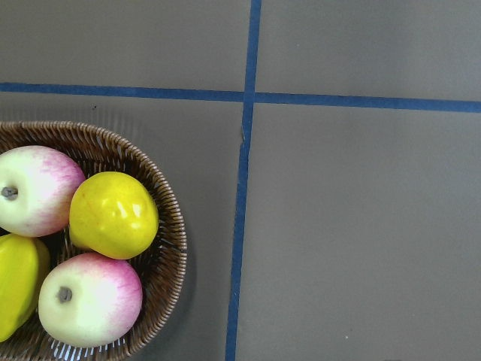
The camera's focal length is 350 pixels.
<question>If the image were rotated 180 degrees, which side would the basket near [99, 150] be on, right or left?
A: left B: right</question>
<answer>B</answer>
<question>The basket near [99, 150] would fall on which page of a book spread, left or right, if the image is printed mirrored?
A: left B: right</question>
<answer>B</answer>
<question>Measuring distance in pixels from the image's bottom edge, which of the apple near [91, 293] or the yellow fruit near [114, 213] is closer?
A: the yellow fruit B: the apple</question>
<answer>B</answer>
